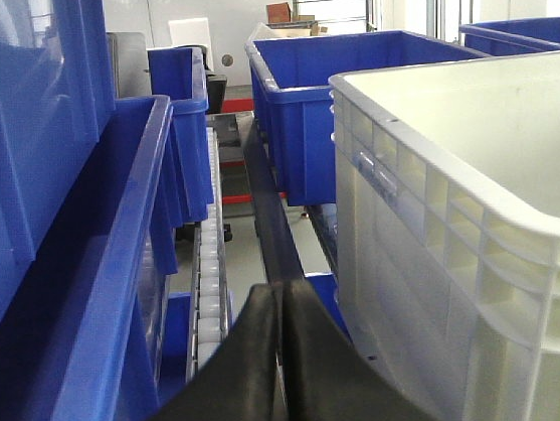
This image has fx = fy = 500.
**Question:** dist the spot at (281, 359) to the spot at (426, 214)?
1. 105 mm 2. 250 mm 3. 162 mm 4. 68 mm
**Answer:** 3

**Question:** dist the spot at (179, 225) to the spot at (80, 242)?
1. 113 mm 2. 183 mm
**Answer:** 1

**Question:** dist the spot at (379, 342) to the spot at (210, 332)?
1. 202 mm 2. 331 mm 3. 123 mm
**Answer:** 1

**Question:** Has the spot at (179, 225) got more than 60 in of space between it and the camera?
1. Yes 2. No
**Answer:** 2

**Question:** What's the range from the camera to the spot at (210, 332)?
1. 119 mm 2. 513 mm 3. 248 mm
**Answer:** 2

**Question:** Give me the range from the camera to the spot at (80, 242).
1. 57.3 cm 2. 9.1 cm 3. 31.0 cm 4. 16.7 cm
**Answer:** 1

